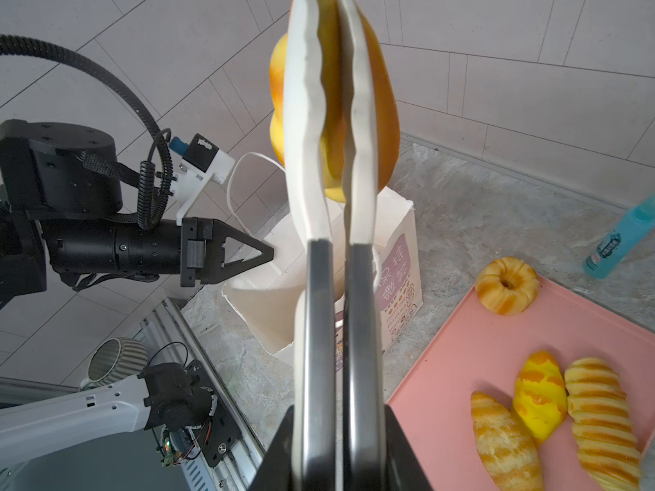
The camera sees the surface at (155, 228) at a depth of 289 mm.
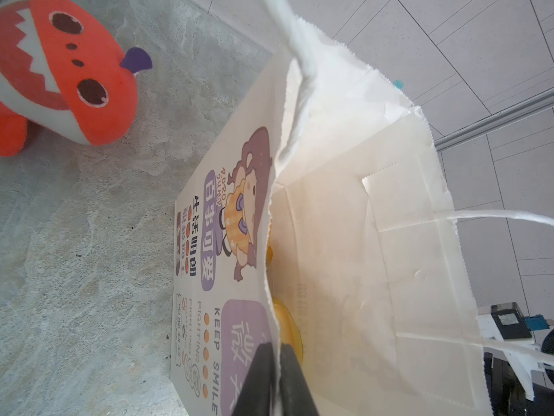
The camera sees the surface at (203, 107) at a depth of 376 mm.
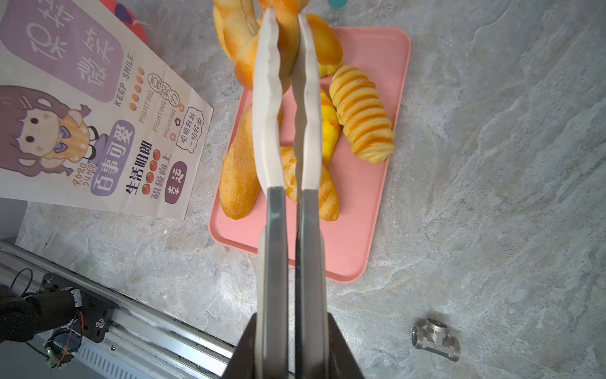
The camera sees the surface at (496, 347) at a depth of 267 mm.
